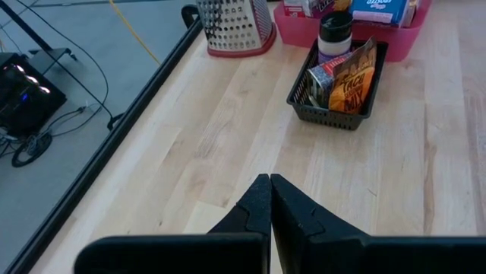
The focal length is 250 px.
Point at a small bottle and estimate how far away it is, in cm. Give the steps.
Position in the image: (336, 22)
Edge pixels: (318, 37), (351, 37)
Size in pixels = 351 − 318 = 33 px
Physical size ≈ 4.4 cm
Depth = focal length × physical size / size in pixels = 250 × 4.4 / 33 = 33.3 cm
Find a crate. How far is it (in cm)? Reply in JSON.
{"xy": [317, 115], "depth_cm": 35.2}
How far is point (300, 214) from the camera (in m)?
0.069
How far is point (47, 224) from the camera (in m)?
0.377
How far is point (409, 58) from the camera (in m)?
0.413
